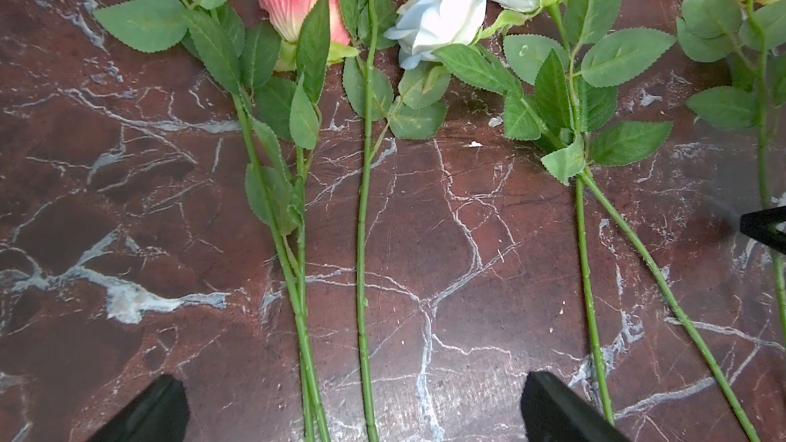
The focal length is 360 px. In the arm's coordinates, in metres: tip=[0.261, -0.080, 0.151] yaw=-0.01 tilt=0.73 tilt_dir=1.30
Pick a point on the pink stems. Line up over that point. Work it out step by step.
Pink stems: at (299, 304)
Where the gripper would land: (305, 324)
Gap right in the picture ~ -0.003 m
Gap up in the picture ~ 0.011 m
Picture right, in the arm's axes = (cos(yaw), sin(yaw)) = (cos(-0.01), sin(-0.01)) = (1.000, -0.010)
Picture up, in the arm's axes = (-sin(yaw), cos(yaw)) = (0.010, 1.000)
Move = gap right * picture right + gap up * picture up = -0.003 * (1.000, -0.010) + 0.011 * (0.010, 1.000) = (-0.003, 0.011) m
Goal = tip + move = (0.261, -0.080) + (-0.003, 0.011) = (0.258, -0.069) m
Length of the move = sqrt((-0.003)**2 + 0.011**2) = 0.011 m
Already lined up (within 0.02 m)? 0.011 < 0.02, so yes
